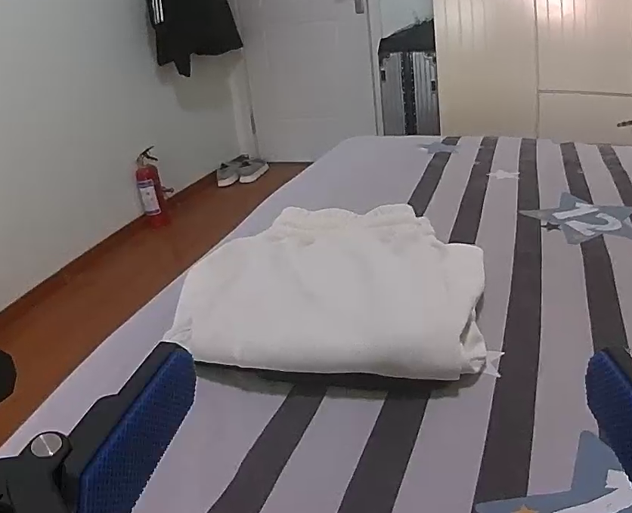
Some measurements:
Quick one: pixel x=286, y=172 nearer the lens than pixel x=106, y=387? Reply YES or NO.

NO.

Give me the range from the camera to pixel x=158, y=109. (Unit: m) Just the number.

2.09

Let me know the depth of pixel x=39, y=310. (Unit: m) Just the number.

1.56

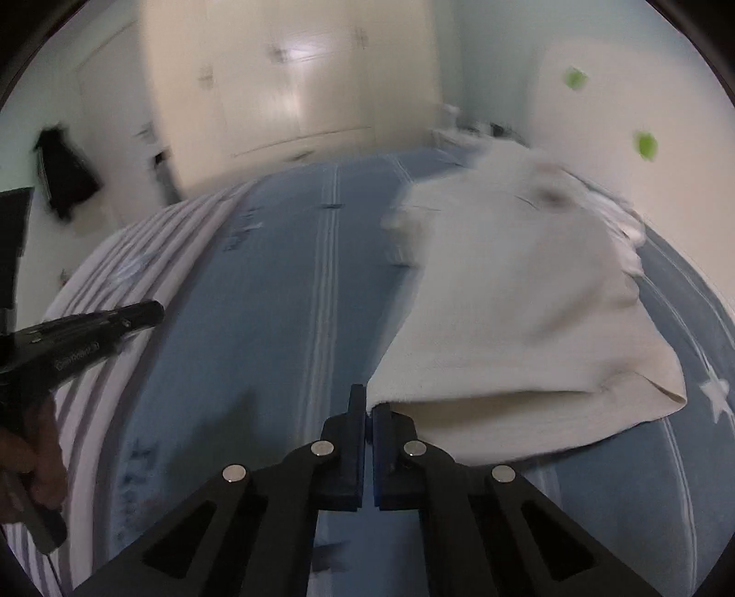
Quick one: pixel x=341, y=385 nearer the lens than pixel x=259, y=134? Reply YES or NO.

YES.

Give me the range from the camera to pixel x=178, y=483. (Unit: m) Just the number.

0.17

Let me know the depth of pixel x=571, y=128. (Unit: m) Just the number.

0.56

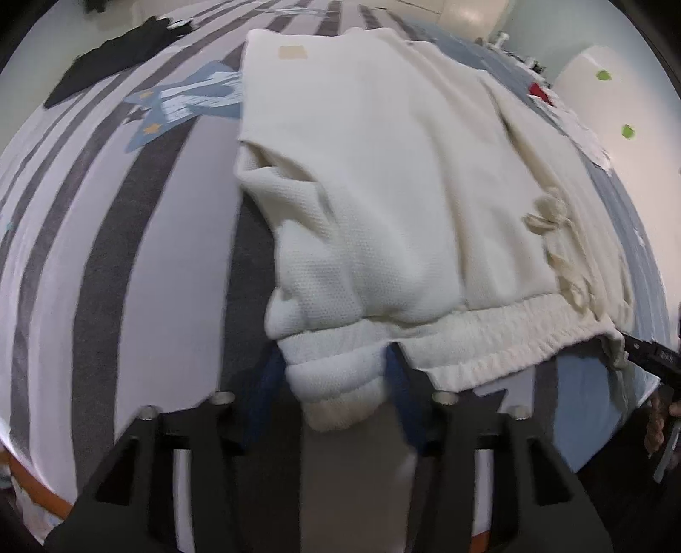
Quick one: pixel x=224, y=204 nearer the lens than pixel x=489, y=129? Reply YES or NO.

YES.

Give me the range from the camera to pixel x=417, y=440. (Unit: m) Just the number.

0.07

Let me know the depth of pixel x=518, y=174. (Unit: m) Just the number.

0.19

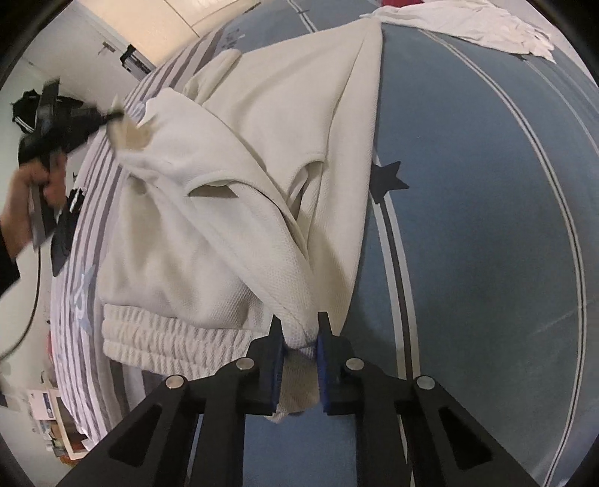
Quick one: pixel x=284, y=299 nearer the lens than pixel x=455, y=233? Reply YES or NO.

YES.

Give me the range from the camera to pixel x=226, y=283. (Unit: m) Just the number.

0.14

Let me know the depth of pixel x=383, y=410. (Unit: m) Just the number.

0.06

